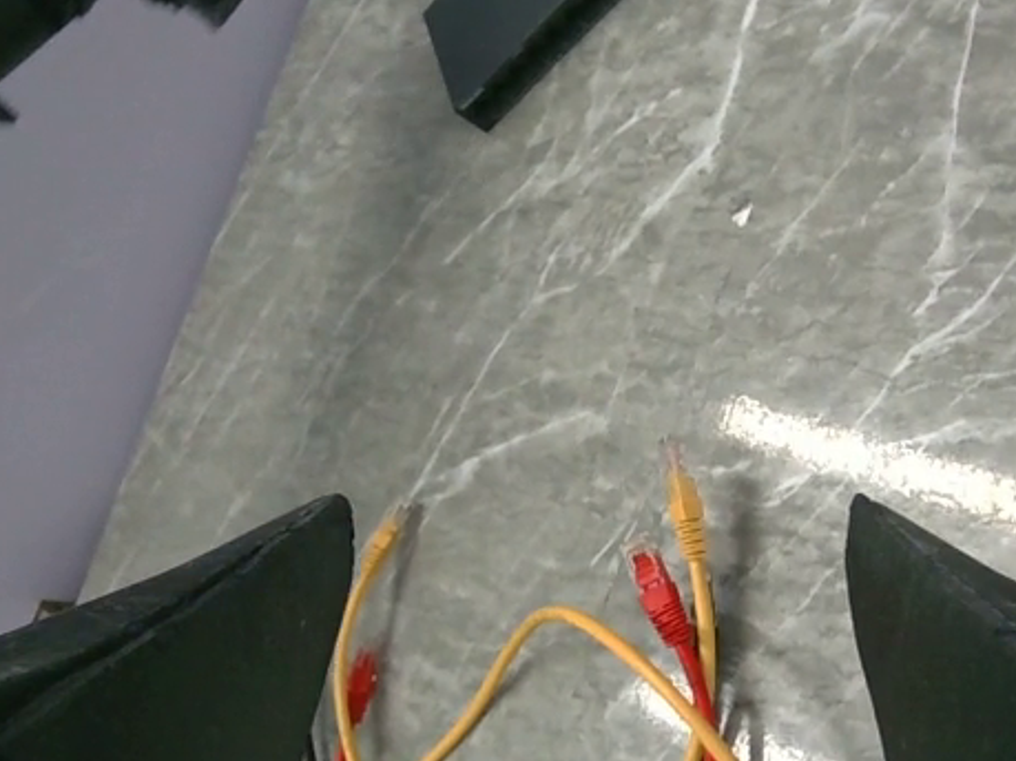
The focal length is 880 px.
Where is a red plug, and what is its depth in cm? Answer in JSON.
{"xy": [660, 598], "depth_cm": 32.0}
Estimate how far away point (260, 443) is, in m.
0.580
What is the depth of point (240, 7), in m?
0.725
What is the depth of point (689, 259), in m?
0.391
